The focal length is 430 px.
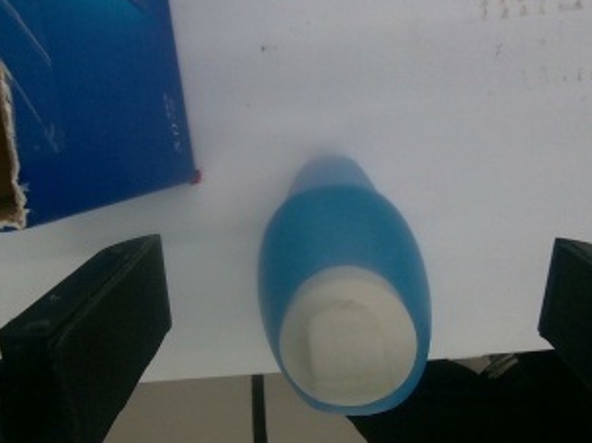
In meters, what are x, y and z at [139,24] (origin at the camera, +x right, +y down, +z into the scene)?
(-0.079, -0.100, 0.218)

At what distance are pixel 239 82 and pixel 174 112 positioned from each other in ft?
0.152

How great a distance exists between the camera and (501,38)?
26.0cm

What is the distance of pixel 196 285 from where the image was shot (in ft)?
0.973

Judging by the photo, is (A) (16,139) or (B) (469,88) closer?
(A) (16,139)

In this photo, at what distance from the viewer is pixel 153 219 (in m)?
0.290

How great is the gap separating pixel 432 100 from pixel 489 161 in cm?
5.5

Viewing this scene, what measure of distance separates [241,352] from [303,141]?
6.06 inches

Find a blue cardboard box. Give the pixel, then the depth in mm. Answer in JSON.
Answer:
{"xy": [81, 98], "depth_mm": 156}

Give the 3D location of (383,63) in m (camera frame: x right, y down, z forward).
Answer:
(0.056, -0.100, 0.266)

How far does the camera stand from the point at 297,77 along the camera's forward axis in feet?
0.887

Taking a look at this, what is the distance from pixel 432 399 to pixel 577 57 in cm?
37.2

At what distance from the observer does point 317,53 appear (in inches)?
10.53

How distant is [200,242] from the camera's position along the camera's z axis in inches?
11.47

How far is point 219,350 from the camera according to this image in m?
0.303

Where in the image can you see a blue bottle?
(346, 258)

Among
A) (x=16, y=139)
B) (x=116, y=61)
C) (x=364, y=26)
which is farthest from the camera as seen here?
(x=364, y=26)

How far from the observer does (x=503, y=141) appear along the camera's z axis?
0.272 metres

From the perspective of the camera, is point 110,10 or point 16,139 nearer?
point 16,139
